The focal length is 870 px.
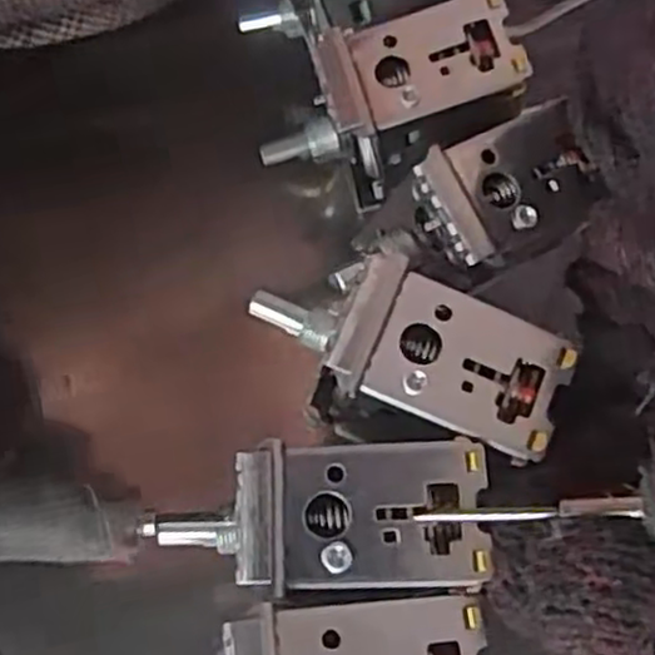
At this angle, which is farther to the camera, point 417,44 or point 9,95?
point 9,95

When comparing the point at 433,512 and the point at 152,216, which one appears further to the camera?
the point at 152,216

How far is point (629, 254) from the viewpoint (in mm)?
143

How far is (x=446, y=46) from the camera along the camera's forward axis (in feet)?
0.558

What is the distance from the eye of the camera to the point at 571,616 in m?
0.112

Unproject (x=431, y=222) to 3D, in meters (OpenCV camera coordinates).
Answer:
(0.018, -0.018, 0.151)

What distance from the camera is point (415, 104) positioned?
0.168 metres

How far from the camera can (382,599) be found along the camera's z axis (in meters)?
0.128

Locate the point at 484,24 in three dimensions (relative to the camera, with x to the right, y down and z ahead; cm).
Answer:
(3.0, -5.8, 16.9)

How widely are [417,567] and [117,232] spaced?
0.174 m

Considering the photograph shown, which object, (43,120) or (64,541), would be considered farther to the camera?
(43,120)

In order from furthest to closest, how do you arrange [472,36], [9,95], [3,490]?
[9,95], [472,36], [3,490]

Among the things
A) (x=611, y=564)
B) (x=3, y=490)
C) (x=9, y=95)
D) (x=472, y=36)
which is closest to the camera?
(x=611, y=564)

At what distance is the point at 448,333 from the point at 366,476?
0.088 ft

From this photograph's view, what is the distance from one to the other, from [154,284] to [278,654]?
0.170 meters

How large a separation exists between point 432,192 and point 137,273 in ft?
0.477

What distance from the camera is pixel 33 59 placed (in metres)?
0.256

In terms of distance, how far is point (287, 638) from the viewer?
0.123m

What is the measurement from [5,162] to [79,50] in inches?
1.56

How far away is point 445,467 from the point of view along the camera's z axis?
134 mm

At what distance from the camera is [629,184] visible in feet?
0.486

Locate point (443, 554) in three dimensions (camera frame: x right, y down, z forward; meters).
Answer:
(0.017, 0.034, 0.130)
